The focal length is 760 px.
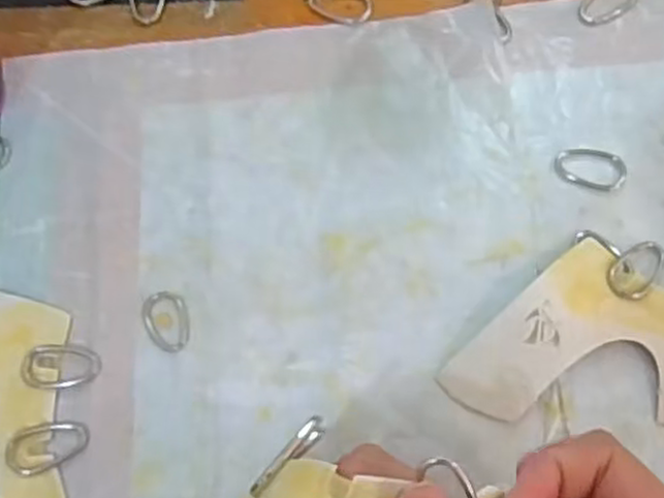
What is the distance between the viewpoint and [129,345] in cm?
36.1

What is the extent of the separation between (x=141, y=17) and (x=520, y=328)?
0.258 m

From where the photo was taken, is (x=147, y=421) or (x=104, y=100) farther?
(x=104, y=100)

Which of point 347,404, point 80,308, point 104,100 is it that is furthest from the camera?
point 104,100

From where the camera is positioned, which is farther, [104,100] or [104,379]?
[104,100]

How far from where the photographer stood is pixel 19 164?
40.5 cm

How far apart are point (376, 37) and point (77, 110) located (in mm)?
157

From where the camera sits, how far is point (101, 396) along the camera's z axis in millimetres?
356

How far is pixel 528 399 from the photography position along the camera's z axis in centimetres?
32.2

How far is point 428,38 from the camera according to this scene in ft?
1.297

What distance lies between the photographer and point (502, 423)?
322mm

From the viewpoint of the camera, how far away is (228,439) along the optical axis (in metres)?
0.342

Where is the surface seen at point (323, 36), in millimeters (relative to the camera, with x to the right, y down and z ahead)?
(-4, -110, 406)

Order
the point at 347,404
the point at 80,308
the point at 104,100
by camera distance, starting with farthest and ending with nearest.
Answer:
the point at 104,100 → the point at 80,308 → the point at 347,404

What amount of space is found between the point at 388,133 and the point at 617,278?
13.0cm

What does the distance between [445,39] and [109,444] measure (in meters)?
0.254

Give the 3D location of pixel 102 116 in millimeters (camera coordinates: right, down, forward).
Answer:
(-115, -67, 406)

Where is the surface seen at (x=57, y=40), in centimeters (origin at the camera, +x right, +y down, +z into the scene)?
(-14.3, -10.8, 42.5)

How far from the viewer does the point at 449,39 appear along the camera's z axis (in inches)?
15.48

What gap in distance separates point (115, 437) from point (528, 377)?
0.186 m

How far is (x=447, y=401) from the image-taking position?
1.087 ft

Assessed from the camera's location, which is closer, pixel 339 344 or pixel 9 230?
pixel 339 344

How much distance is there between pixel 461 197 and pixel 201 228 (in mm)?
125
